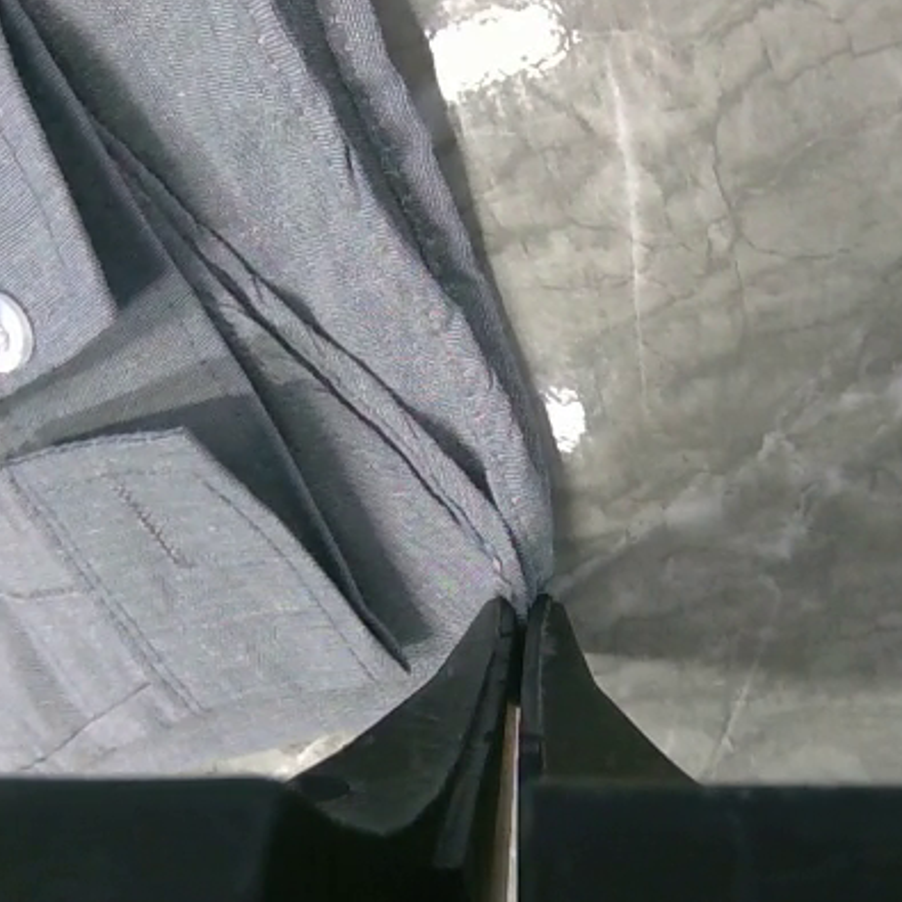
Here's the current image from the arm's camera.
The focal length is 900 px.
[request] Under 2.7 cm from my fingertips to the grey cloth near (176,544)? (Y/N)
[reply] N.
